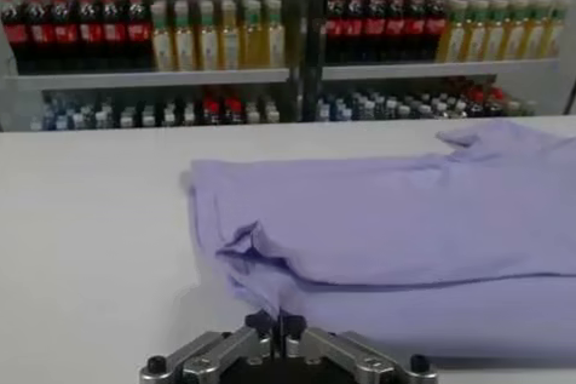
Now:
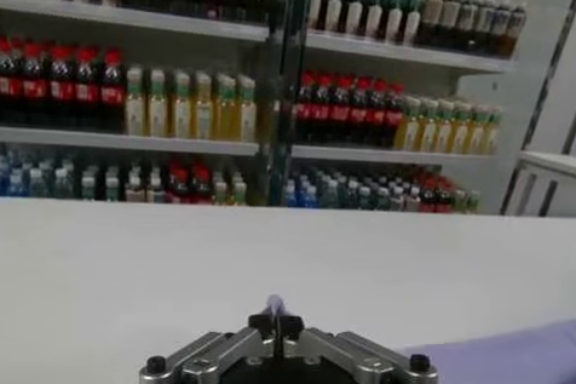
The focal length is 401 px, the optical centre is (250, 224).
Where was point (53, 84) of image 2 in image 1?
[83, 27]
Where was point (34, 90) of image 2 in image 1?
[65, 35]
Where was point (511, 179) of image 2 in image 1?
[575, 84]
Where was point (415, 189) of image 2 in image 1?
[461, 104]
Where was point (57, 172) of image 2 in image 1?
[97, 115]
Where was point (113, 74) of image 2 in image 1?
[137, 10]
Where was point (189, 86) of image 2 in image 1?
[213, 14]
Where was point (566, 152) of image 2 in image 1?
out of view
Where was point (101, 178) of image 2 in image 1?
[138, 118]
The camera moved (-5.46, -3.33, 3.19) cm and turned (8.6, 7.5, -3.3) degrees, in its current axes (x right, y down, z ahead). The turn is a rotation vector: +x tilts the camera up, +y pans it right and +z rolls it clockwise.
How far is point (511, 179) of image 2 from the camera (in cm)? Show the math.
Same point in image 1: (575, 84)
Lens distortion: small
With the camera's turn undone = (575, 84) rotated by (-8.6, -7.5, 3.3) degrees = (492, 173)
Disparity in x = 492 - 511 = -19 px
Pixels from centre = 492 - 250 = 242 px
Depth = (focal length * move right - pixels from centre * move ahead) / disparity = (401 * (-5.46) - 242 * 3.19) / (-19) = (-2189.46 - 771.98) / (-19) = -2961.44 / (-19) = 155.9 cm
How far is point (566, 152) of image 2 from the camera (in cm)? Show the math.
Same point in image 1: out of view, so can't triangulate
Depth by eye ~ 235.9 cm
